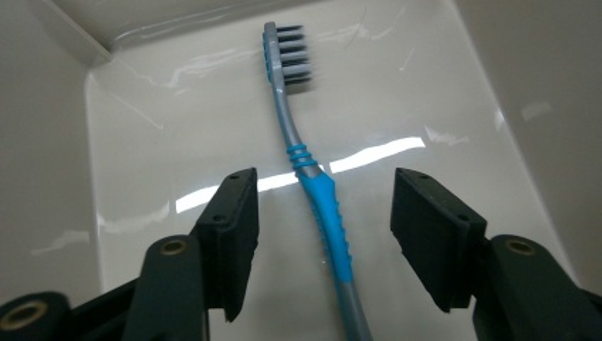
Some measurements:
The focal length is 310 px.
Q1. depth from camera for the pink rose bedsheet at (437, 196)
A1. I don't see any pink rose bedsheet in this image.

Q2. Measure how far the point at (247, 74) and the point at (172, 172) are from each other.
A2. I'd say 5.4 centimeters.

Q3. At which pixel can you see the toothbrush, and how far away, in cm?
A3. (317, 186), 11.3 centimeters

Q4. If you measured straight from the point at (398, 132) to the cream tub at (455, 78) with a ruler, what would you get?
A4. Approximately 3.6 centimeters.

